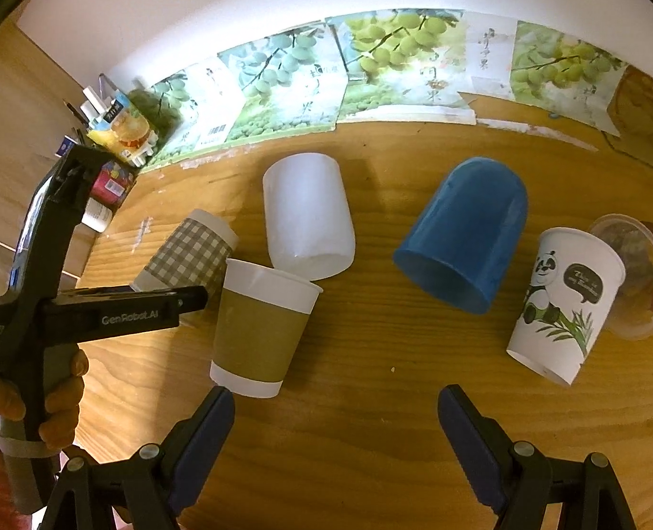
Is the white cup located at (306, 216) less than 46 centimetres away from where the picture was taken?
=> Yes
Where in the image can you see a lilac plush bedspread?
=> Not in this picture
Locate a brown cup with one point.
=> (261, 330)
